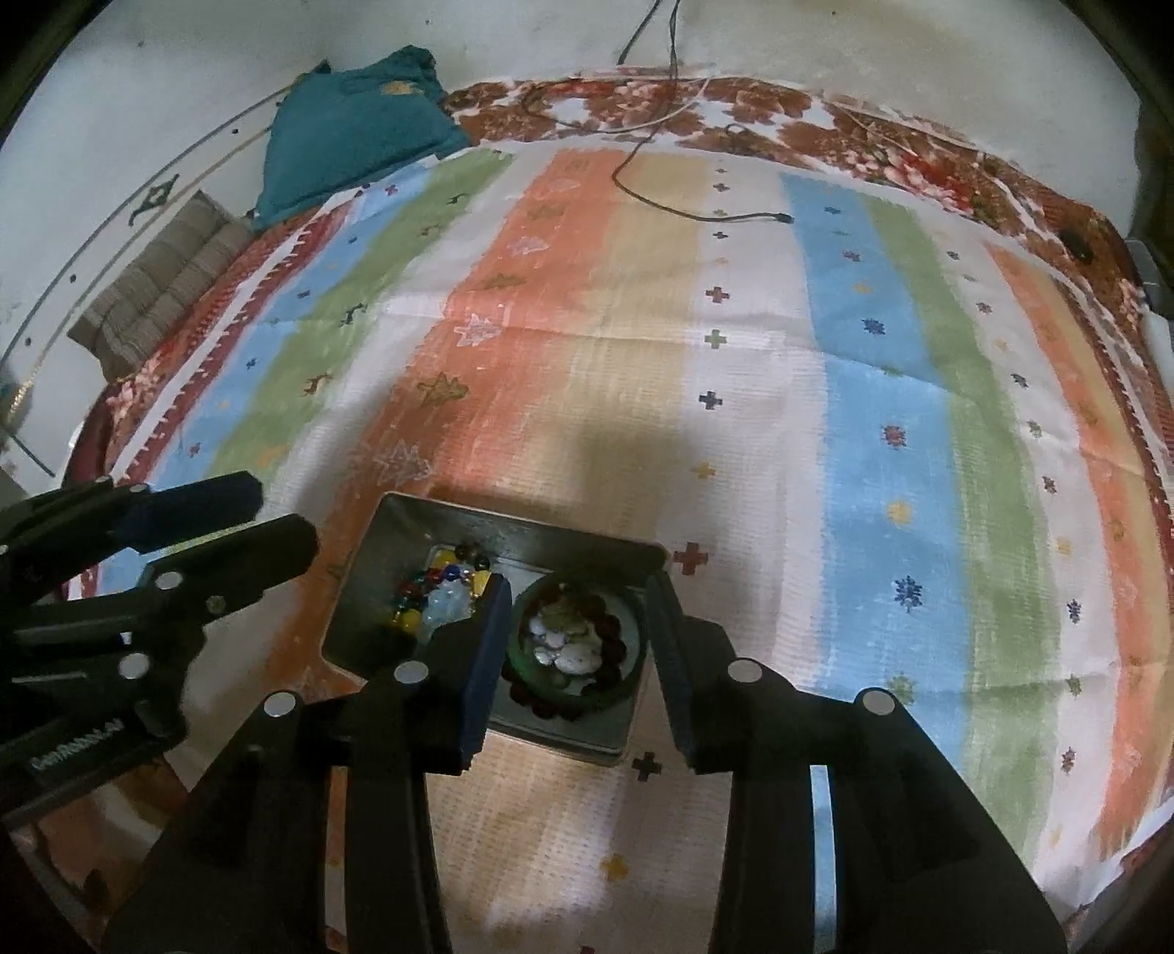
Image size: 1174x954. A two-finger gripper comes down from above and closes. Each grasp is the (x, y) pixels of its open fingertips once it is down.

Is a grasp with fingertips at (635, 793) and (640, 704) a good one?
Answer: No

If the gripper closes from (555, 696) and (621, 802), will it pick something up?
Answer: Yes

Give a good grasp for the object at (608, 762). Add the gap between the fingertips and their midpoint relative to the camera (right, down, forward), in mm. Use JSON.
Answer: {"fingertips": [[589, 781], [590, 723]], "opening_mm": 29, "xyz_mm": [2, 124, 180]}

